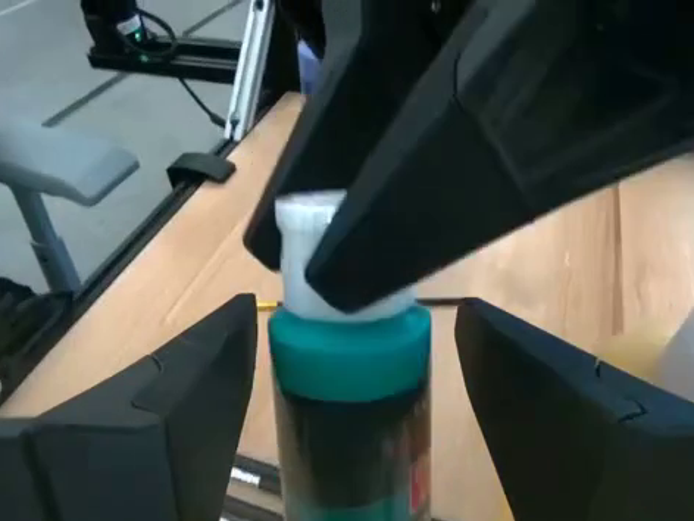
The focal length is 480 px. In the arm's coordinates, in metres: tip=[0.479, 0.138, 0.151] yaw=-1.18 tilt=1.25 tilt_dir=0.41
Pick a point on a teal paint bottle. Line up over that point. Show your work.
Teal paint bottle: at (350, 359)
Spot straight below the gripper: (365, 348)
Error right in the picture ≈ -0.004 m
Error up in the picture ≈ -0.016 m
Picture right, in the arm's axes = (cos(yaw), sin(yaw)) = (cos(-1.18), sin(-1.18)) = (0.381, -0.925)
Picture up, in the arm's axes = (-sin(yaw), cos(yaw)) = (0.925, 0.381)
Move = error right × picture right + error up × picture up = -0.004 × (0.381, -0.925) + (-0.016) × (0.925, 0.381) = (-0.016, -0.002) m
New position = tip + move = (0.479, 0.138) + (-0.016, -0.002) = (0.463, 0.136) m
Distance to move = √((-0.016)² + (-0.002)²) = 0.016 m
Lined up already (within 0.02 m)? 0.016 < 0.02, so yes
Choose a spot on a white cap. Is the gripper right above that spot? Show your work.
White cap: at (305, 211)
Spot straight below the gripper: (365, 348)
Error right in the picture ≈ -0.011 m
Error up in the picture ≈ 0.001 m
Picture right, in the arm's axes = (cos(yaw), sin(yaw)) = (cos(-1.18), sin(-1.18)) = (0.381, -0.925)
Picture up, in the arm's axes = (-sin(yaw), cos(yaw)) = (0.925, 0.381)
Move = error right × picture right + error up × picture up = -0.011 × (0.381, -0.925) + 0.001 × (0.925, 0.381) = (-0.003, 0.011) m
New position = tip + move = (0.479, 0.138) + (-0.003, 0.011) = (0.476, 0.149) m
Distance to move = √((-0.003)² + 0.011²) = 0.011 m
Lined up (within 0.02 m)? 0.011 < 0.02, so yes
